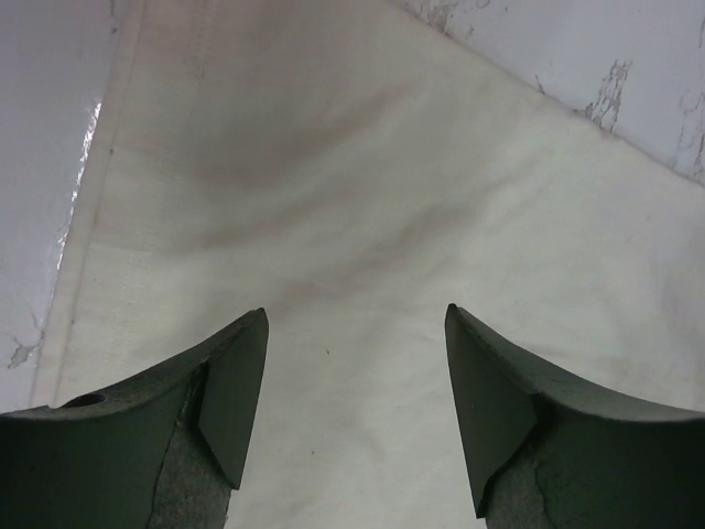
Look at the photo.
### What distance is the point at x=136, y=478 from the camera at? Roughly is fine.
Approx. 6 cm.

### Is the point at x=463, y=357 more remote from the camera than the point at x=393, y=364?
No.

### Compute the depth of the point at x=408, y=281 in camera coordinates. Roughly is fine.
Approx. 21 cm.

